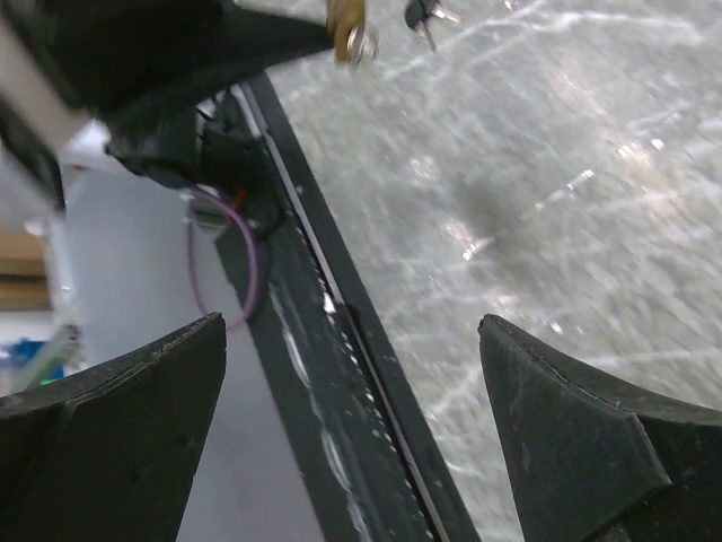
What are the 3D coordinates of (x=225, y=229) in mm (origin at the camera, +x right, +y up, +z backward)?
(-177, 48, -543)

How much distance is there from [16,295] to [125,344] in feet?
6.152

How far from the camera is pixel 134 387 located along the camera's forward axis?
91 millimetres

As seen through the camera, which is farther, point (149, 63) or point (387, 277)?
point (387, 277)

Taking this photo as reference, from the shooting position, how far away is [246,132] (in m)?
0.534

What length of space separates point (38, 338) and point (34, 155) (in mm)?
2427

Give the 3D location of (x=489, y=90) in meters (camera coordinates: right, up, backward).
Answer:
(0.100, 0.148, -0.368)

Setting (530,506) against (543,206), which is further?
(543,206)

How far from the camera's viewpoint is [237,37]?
21.5 cm

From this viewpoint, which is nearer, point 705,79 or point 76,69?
point 76,69

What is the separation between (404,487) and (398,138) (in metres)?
0.312

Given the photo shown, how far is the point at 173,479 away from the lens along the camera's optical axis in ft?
0.355

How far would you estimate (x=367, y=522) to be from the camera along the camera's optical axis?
1.303 feet

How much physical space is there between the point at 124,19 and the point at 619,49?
31.5 centimetres

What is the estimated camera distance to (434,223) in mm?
387

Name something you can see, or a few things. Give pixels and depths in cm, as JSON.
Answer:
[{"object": "padlock", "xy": [348, 25], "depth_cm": 20.3}]

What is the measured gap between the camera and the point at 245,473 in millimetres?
492

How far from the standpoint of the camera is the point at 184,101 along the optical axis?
0.697ft
